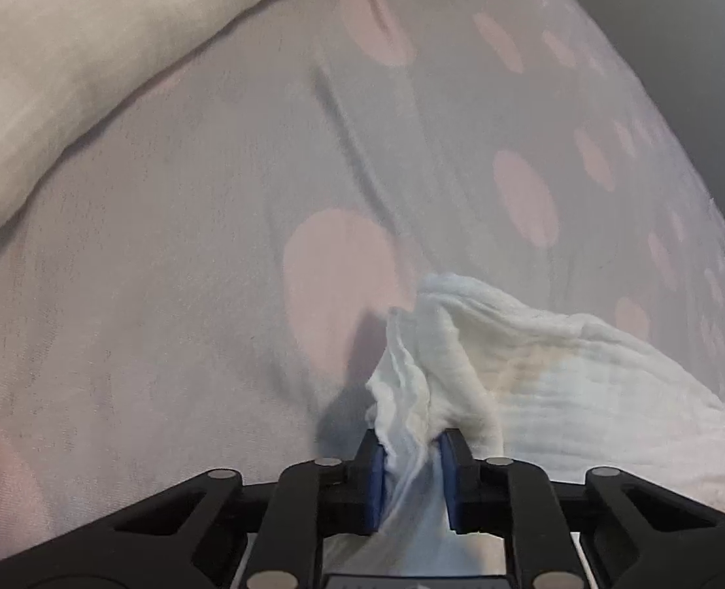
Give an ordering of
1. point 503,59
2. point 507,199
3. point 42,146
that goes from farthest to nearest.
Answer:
point 503,59 > point 507,199 > point 42,146

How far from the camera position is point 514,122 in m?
0.348

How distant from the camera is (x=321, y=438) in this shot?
16.6 cm

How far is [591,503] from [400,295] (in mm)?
139

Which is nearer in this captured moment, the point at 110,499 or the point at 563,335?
the point at 110,499

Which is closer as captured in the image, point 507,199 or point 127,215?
point 127,215

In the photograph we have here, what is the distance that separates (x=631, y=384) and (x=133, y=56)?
21.9 cm

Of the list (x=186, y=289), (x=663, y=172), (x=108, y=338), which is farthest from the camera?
(x=663, y=172)

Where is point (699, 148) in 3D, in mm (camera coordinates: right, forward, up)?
(1336, 1566, 622)

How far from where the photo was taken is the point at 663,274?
1.522ft

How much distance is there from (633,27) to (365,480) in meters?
1.910

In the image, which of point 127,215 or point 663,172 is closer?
point 127,215

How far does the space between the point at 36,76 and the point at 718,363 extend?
0.712 m

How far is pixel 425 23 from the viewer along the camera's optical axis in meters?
0.326

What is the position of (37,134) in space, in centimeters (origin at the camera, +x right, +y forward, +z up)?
(-9.3, 11.1, 4.6)

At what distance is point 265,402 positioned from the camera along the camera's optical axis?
0.520ft

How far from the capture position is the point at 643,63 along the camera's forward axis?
1458mm

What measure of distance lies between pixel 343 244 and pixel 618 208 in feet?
1.157

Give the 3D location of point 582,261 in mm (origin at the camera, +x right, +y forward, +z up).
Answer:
(161, 335, 26)

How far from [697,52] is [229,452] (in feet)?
6.531

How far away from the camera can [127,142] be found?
0.524ft

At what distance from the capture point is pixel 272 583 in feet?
0.196

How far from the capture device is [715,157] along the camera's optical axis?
61.21 inches
